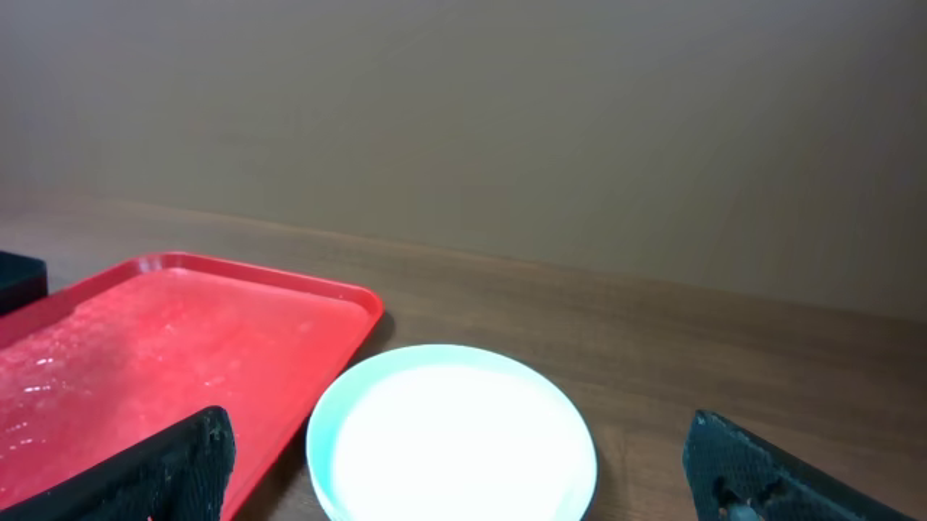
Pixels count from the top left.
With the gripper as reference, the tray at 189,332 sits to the left.
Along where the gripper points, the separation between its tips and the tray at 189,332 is 11.1 inches.
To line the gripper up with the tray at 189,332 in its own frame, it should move 9.7 inches to the left and 6.5 inches down.
